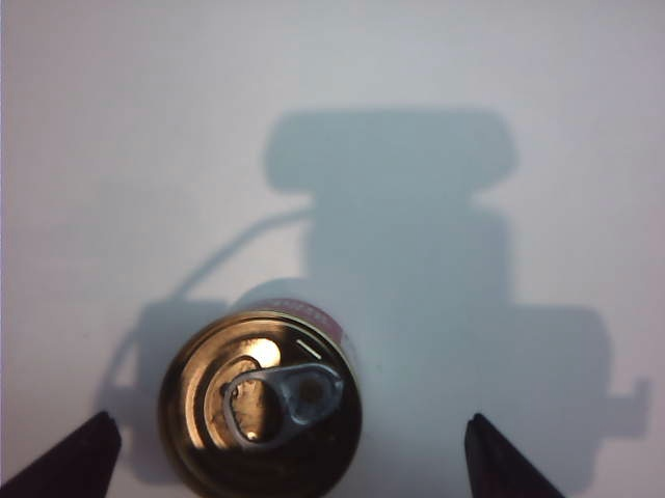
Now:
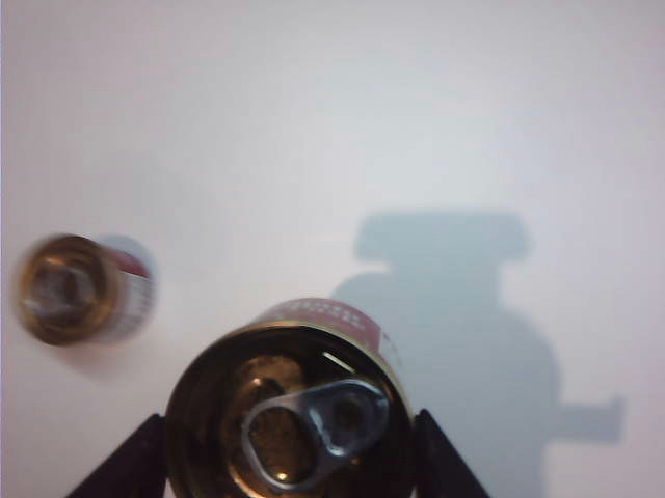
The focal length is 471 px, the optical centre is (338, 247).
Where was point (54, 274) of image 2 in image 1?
out of view
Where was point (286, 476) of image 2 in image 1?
moved
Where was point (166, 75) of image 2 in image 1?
out of view
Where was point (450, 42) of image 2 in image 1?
out of view
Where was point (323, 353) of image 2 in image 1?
moved
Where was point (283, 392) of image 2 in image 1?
moved
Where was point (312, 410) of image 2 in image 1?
moved
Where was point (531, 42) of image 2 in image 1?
out of view
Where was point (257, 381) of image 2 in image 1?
moved
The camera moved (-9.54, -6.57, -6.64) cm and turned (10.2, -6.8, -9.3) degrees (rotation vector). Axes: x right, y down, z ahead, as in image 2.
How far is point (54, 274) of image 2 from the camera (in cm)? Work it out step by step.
In image 1: out of view, so can't triangulate
Depth by eye ≈ 23.5 cm
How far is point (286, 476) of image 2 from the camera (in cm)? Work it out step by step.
In image 1: it moved, so can't triangulate
Depth by eye ≈ 9.9 cm
